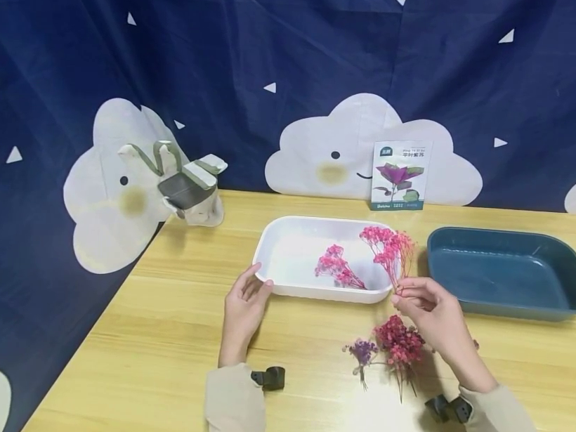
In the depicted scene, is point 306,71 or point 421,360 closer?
point 421,360

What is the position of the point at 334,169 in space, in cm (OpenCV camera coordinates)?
(9.9, -11.0, 68.8)

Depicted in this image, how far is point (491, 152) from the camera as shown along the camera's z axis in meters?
0.592

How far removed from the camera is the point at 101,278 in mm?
599

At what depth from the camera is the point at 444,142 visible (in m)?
0.602

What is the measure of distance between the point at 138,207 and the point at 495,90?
68.6cm

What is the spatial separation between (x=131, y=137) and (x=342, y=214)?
429 millimetres

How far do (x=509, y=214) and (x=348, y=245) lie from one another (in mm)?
362

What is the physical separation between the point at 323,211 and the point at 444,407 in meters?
0.447

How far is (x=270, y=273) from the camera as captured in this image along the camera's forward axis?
1.921ft

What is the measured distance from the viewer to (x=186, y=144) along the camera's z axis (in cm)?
73.8

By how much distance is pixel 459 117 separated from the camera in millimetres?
562

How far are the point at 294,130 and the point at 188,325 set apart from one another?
43.3 cm

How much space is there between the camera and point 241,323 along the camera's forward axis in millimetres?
473

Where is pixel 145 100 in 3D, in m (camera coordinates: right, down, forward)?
(-0.288, -0.263, 0.700)

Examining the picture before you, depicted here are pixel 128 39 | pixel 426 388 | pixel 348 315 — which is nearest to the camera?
pixel 426 388

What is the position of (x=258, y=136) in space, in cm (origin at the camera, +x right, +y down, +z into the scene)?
(-5.9, -18.2, 68.1)

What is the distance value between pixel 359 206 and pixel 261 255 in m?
0.262

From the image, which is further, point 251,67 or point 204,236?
point 204,236

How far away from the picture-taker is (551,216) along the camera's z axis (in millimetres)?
637

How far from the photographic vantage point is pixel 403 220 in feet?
2.227

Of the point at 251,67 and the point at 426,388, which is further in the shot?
the point at 251,67

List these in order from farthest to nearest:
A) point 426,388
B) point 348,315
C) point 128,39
point 128,39, point 348,315, point 426,388
